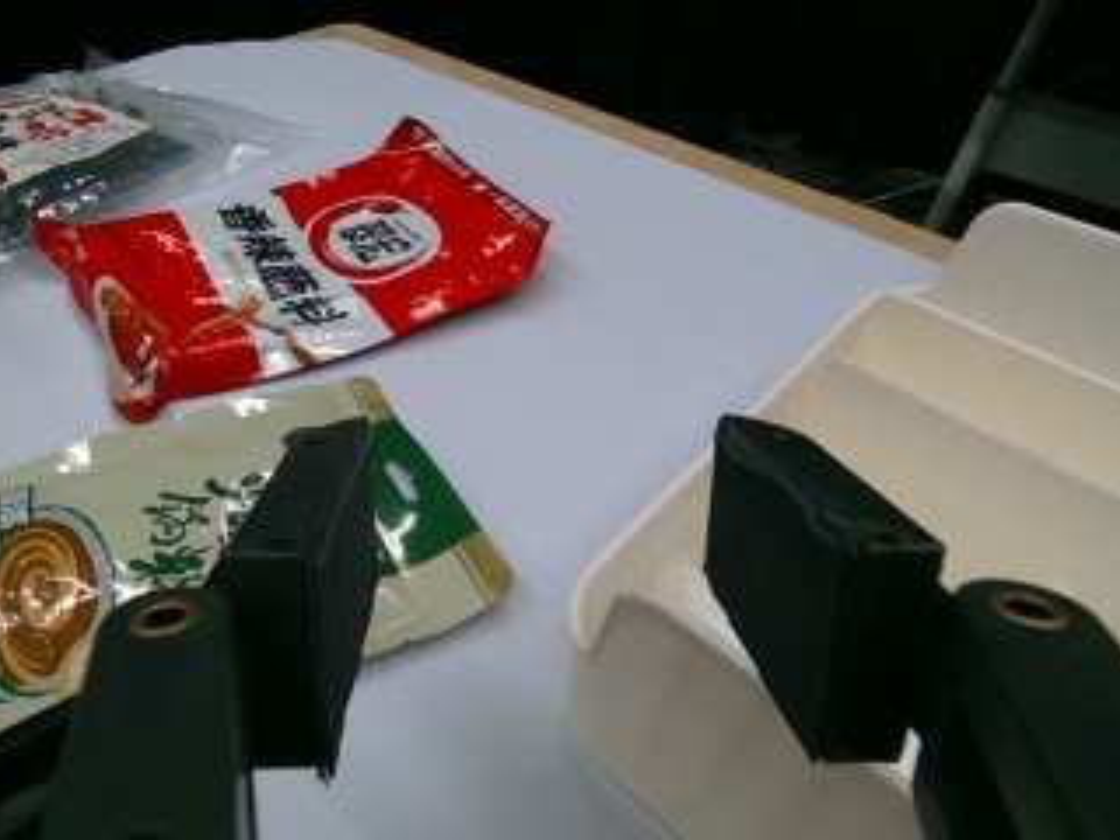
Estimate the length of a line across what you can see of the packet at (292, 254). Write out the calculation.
True size ≈ 20.9 cm
Edge pixels: (91, 319), (498, 189)
Apparent size = √((498 - 91)² + (319 - 189)²) = 427 px
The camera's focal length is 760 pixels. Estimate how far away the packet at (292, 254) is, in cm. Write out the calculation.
Distance = focal length · true size / apparent size = 760 · 20.9 / 427 = 37.2 cm
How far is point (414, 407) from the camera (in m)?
0.310
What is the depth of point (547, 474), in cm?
28.7
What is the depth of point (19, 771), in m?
0.062
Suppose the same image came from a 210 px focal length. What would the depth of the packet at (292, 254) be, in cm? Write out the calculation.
Distance = focal length · true size / apparent size = 210 · 20.9 / 427 = 10.3 cm
